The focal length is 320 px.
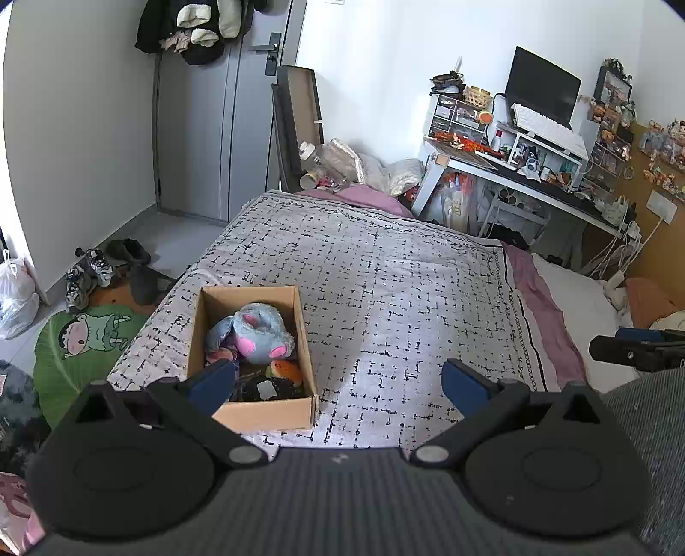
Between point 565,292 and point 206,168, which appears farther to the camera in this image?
point 206,168

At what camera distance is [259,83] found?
1.219m

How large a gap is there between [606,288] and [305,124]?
4.351 feet

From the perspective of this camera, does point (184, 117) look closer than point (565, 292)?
No

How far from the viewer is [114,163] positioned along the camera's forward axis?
47.29 inches

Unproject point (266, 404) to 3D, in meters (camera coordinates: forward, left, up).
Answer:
(0.332, 0.080, -0.133)

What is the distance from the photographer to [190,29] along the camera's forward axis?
905 mm

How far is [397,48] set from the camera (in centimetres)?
104.5

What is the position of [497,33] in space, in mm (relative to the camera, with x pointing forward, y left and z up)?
(897, -665, 1056)

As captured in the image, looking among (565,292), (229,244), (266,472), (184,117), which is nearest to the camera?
(266,472)

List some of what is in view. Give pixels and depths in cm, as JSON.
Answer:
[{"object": "orange plush", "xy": [284, 370], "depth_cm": 42.7}, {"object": "bedspread", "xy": [384, 273], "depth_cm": 72.6}, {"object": "open cardboard box", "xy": [266, 415], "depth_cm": 34.8}, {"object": "monitor", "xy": [543, 98], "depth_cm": 99.1}, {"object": "green rug", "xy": [81, 342], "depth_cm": 88.7}]

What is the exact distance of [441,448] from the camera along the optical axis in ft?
0.200

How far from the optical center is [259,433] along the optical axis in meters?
0.395

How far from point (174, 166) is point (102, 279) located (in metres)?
0.777

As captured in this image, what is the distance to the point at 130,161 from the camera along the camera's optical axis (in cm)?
131.5

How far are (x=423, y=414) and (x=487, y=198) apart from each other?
1.131m

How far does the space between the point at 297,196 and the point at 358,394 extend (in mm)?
681

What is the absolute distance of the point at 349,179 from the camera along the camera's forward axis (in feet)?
3.692
